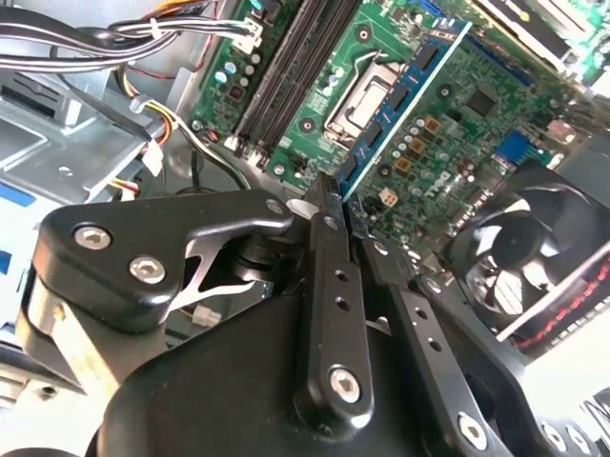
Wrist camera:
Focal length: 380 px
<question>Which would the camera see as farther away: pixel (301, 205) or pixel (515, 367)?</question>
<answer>pixel (301, 205)</answer>
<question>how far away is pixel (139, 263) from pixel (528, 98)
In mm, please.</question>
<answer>310 mm</answer>
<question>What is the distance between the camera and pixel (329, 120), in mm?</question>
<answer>288 mm</answer>
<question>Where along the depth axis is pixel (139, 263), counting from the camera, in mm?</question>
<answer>75 mm</answer>
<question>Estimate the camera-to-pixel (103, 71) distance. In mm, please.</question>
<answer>226 mm</answer>
